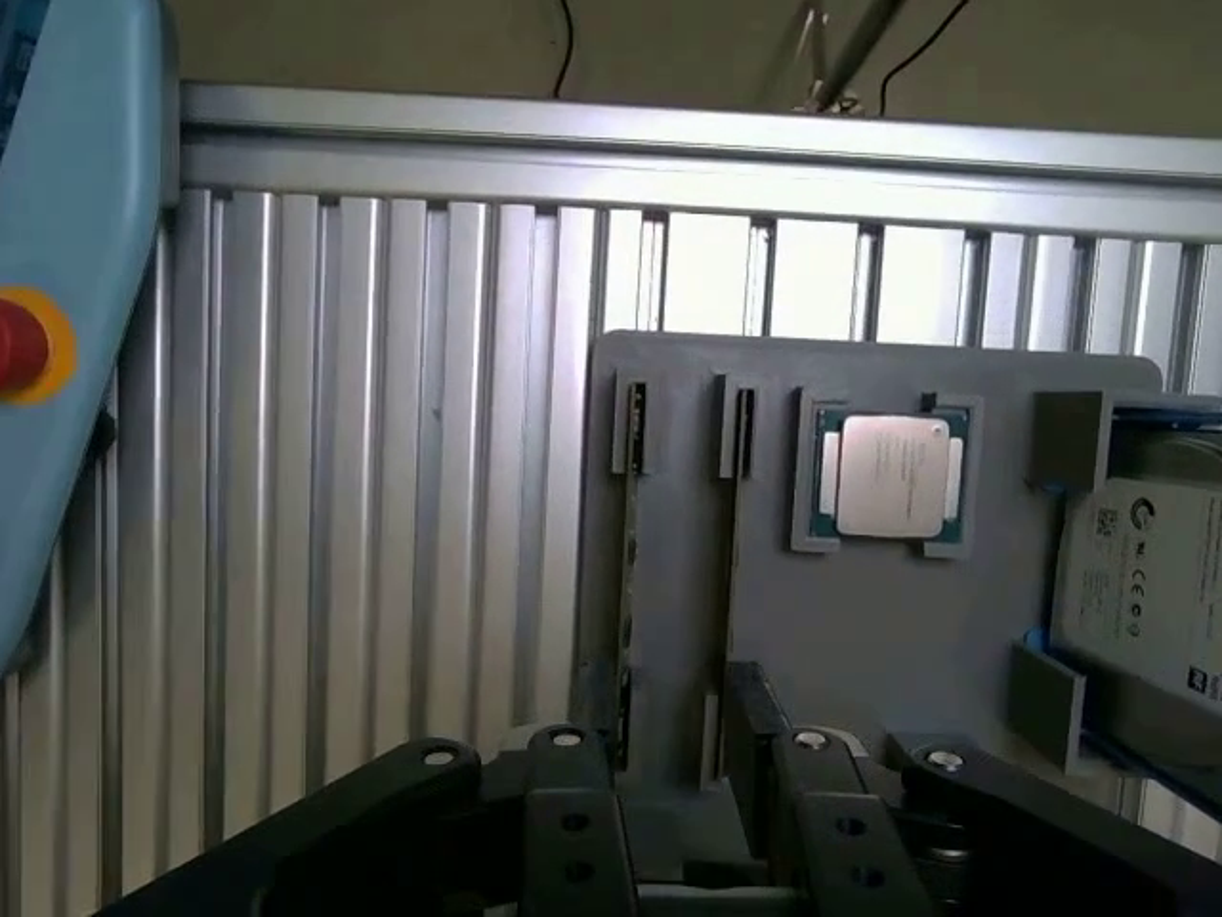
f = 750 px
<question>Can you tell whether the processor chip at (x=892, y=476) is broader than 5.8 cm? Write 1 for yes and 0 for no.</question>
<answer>0</answer>
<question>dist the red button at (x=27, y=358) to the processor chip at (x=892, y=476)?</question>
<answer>~28.0 cm</answer>
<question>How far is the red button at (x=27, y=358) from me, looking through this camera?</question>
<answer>~22.6 cm</answer>
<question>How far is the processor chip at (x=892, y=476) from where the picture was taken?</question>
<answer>~26.1 cm</answer>
